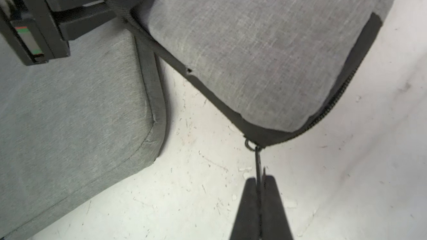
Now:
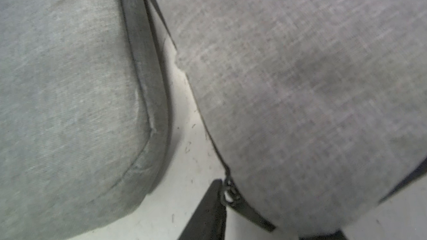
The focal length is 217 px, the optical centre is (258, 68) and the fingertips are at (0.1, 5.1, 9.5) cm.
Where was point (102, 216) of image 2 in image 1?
[134, 166]
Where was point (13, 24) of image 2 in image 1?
[85, 68]
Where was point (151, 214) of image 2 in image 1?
[161, 168]
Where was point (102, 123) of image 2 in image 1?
[130, 119]
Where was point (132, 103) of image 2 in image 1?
[143, 108]
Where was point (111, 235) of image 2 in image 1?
[142, 180]
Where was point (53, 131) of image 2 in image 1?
[108, 124]
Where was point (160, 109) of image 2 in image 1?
[160, 110]
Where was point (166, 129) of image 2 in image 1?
[163, 121]
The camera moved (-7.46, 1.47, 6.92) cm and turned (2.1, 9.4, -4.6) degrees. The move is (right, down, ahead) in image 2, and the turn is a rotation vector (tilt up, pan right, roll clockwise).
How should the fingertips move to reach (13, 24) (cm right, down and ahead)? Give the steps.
Same point in image 1: (85, 68)
Lens distortion: small, but non-square pixels can throw off triangulation
Depth ≈ 12.3 cm
Right of the camera ≈ -14.0 cm
Down from the camera ≈ -2.3 cm
From the fingertips = (right, down, depth) - fingertips = (-14.0, -2.3, 12.3) - (0.1, 5.1, 9.5) = (-14.1, -7.4, 2.8) cm
Would closing now pinch that exact spot? no
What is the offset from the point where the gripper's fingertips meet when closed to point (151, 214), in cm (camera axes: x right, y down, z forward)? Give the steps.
Same point in image 1: (161, 168)
Lens distortion: small
Without the rotation = (161, 168) rotated by (-2.1, -9.4, 4.6) degrees = (103, 178)
Disparity in x = 103 - 151 = -48 px
Pixels from centre = 103 - 258 = -155 px
Depth = (focal length × move right - pixels from centre × move ahead) / disparity = (217 × (-7.46) - (-155) × 6.92) / (-48) = (-1618.82 - (-1072.6)) / (-48) = -546.22 / (-48) = 11.4 cm
Right of the camera ≈ -5.7 cm
Down from the camera ≈ 7.1 cm
From the fingertips = (right, down, depth) - fingertips = (-5.7, 7.1, 11.4) - (0.1, 5.1, 9.5) = (-5.8, 2.0, 1.9) cm
Would closing now pinch that exact spot? no
